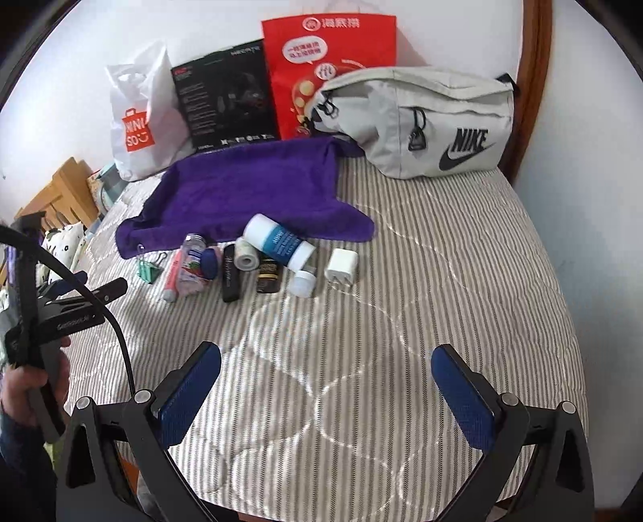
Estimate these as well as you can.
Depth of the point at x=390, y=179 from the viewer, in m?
around 0.377 m
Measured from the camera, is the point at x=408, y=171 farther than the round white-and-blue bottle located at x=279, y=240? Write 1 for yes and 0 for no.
1
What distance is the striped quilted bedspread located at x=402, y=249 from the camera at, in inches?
around 11.5 in
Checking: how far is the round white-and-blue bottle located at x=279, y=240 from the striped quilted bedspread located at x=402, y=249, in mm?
around 147 mm
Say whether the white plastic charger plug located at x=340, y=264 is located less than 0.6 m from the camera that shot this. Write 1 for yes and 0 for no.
1
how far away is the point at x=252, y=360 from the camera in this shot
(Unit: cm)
around 22.9 cm
